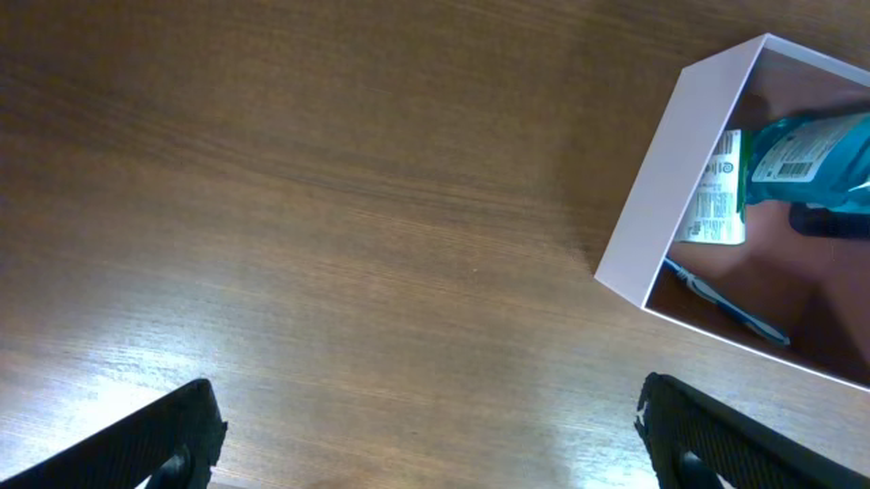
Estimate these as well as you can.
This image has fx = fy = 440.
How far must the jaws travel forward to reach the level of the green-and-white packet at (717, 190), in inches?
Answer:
10.0
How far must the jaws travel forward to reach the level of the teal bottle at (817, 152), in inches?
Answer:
8.6
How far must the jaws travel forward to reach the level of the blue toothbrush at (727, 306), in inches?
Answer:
10.2
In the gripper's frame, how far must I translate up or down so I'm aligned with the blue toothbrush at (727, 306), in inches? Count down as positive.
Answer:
5.9
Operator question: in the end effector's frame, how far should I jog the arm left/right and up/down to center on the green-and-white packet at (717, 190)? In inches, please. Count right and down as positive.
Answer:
[8.5, 1.5]
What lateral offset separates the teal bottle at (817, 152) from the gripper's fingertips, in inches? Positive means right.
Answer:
10.0
